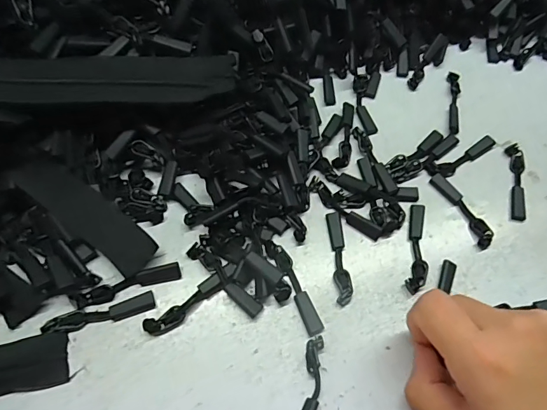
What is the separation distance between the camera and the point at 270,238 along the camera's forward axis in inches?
10.10

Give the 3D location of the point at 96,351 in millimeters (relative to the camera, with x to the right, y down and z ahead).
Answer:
(-93, 79, 236)

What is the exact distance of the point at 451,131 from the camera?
0.936 ft

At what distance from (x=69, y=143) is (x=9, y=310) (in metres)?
0.10

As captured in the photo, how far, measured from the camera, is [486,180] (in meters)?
0.27

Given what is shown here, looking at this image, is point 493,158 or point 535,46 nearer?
point 493,158

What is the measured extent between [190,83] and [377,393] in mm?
215

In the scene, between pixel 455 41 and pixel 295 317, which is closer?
pixel 295 317

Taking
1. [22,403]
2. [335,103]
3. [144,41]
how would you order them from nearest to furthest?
[22,403], [144,41], [335,103]

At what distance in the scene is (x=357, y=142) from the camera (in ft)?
0.93

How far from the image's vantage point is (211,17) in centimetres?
27.7

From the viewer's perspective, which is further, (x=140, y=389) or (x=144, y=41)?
(x=144, y=41)

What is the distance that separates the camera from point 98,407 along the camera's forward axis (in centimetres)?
22.4

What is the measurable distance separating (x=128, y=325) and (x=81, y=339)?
0.03m

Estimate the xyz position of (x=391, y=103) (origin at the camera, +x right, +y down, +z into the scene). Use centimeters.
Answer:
(9.1, -7.8, 30.4)

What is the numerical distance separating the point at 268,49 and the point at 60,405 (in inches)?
9.58

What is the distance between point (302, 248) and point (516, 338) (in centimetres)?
12.8

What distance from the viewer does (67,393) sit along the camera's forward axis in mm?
227

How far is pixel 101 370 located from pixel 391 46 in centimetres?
29.1

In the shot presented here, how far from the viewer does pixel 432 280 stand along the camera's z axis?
0.795 feet

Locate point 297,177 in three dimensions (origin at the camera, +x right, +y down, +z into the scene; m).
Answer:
(0.016, -0.018, 0.261)

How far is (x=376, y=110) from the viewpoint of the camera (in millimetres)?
300

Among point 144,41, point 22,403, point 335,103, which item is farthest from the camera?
point 335,103
